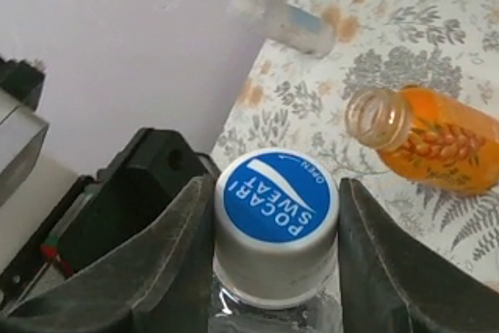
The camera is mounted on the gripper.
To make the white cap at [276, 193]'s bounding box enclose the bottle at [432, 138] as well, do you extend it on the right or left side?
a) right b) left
a) right
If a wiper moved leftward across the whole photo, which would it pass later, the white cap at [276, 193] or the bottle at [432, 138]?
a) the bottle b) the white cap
b) the white cap
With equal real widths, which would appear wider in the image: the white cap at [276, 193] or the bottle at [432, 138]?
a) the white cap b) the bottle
a) the white cap
